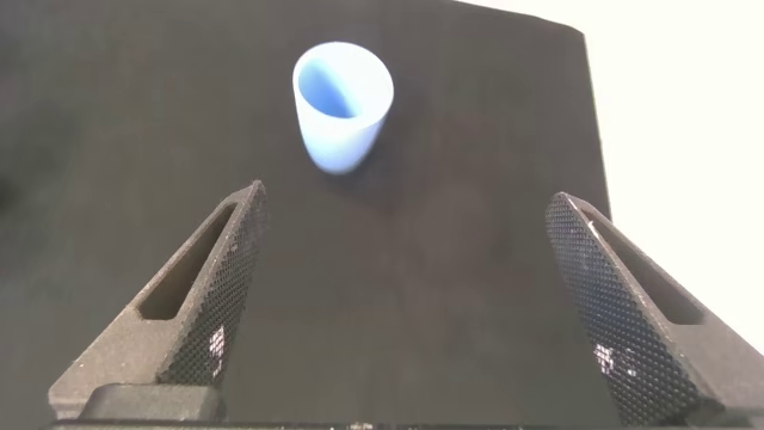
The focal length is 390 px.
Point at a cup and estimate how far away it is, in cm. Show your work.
Pixel: (340, 77)
Edges: (336, 42), (355, 166)
Size in the image = sqrt((355 - 336)**2 + (166 - 42)**2) = 125 px
Real size ~ 10.8 cm
Distance = focal length * real size / size in the image = 390 * 10.8 / 125 = 33.7 cm
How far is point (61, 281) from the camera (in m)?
0.31
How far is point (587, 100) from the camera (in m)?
0.48
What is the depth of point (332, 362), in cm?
32.3
